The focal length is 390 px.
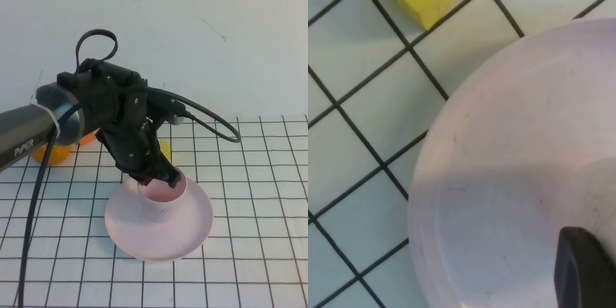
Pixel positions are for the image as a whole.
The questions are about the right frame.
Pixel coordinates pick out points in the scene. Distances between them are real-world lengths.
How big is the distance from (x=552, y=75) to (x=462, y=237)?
0.332 ft

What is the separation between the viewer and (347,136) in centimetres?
23.3

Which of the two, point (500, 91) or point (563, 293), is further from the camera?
point (500, 91)

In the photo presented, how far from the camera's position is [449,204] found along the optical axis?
0.708 feet

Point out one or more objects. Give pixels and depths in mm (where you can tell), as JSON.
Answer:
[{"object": "yellow block", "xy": [425, 10]}, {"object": "plate", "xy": [494, 192], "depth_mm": 215}]

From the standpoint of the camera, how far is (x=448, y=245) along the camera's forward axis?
0.718 ft

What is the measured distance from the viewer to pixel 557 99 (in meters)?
0.21

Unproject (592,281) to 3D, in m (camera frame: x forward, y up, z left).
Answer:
(0.086, -0.028, -0.028)

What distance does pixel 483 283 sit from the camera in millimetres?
220

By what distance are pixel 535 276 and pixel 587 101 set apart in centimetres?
10.0

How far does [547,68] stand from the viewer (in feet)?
0.69

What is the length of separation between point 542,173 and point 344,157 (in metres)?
0.12

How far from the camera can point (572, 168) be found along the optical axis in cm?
21.1

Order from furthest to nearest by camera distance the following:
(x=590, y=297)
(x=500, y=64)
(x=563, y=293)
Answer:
(x=500, y=64) > (x=563, y=293) > (x=590, y=297)

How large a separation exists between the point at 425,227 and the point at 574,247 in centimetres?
12.4

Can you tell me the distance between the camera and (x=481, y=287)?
0.22m

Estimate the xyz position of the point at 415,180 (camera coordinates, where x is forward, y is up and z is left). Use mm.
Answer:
(213, -15, 25)

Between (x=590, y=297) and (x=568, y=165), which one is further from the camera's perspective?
(x=568, y=165)
